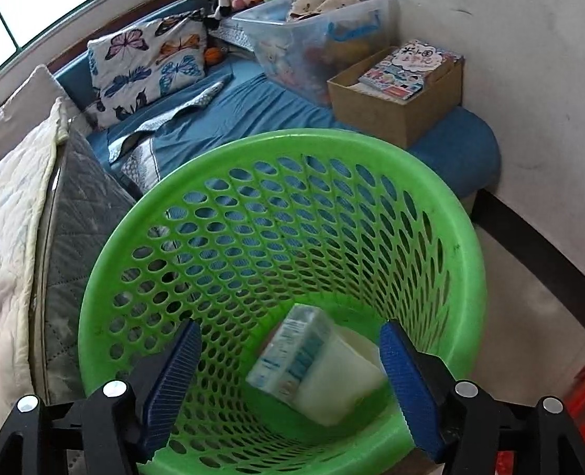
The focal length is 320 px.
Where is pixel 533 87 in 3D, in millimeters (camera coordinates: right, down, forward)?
(483, -303, 461)

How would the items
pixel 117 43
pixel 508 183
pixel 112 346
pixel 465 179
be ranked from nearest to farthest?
1. pixel 112 346
2. pixel 465 179
3. pixel 508 183
4. pixel 117 43

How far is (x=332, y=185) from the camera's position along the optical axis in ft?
0.899

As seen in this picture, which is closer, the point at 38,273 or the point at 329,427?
the point at 38,273

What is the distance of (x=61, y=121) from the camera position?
408 mm

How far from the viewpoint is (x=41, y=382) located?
0.460 ft

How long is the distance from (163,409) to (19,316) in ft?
0.630

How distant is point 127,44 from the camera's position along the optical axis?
1.157 m

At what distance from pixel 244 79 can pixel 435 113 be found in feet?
2.390

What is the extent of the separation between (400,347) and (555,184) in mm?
714

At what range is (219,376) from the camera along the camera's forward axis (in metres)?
0.323

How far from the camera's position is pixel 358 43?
26.35 inches

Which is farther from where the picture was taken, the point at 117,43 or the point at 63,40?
the point at 63,40

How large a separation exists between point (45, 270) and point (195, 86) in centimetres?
116.6

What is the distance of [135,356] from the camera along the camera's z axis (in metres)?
0.216

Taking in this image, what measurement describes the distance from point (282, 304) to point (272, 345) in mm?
100

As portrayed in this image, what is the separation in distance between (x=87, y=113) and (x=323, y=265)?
1.540m

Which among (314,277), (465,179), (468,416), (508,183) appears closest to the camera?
(468,416)

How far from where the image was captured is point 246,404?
330 mm

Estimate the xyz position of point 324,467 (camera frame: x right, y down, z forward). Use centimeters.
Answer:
(1.4, 9.9, 11.3)

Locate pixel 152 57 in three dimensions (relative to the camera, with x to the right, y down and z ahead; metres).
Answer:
(-0.633, -0.823, 1.206)

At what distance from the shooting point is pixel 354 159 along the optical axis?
0.241 meters

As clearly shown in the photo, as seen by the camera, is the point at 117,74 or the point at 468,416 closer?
the point at 468,416
